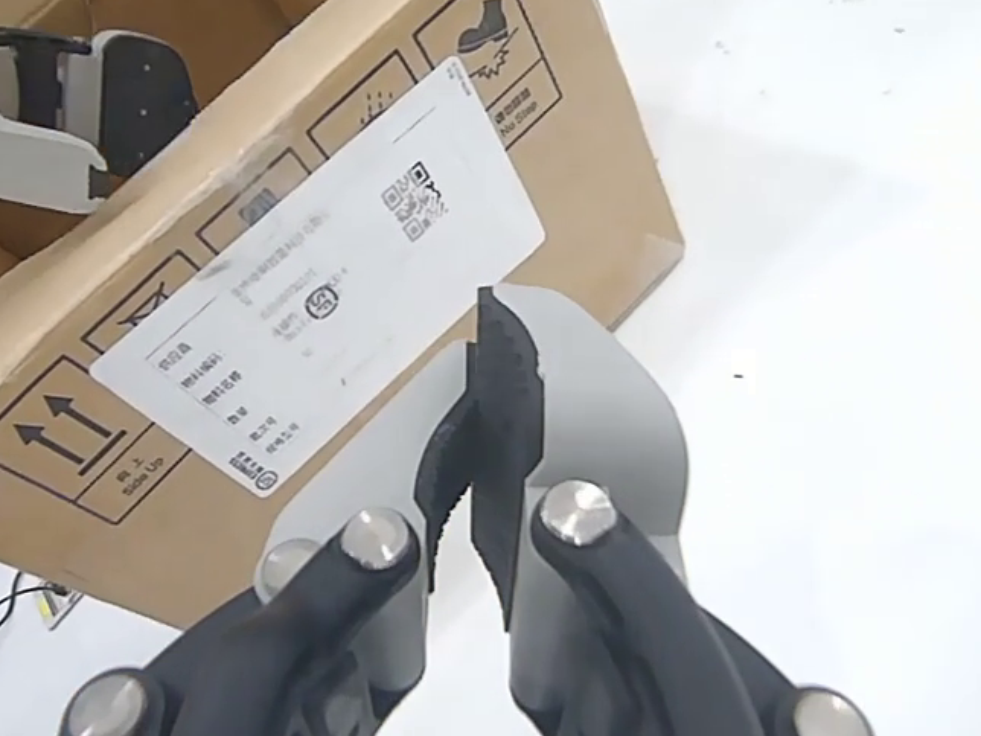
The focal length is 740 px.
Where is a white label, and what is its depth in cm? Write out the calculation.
Pixel: (291, 331)
Endpoints: (175, 435), (502, 147)
Size in the image = √((502 - 175)² + (435 - 147)²) = 436 px
Real size ≈ 12.4 cm
Distance from the camera = focal length · real size / size in the image = 740 · 12.4 / 436 = 21.0 cm
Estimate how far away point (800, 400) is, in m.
0.246
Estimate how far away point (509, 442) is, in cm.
10.5
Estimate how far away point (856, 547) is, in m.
0.214
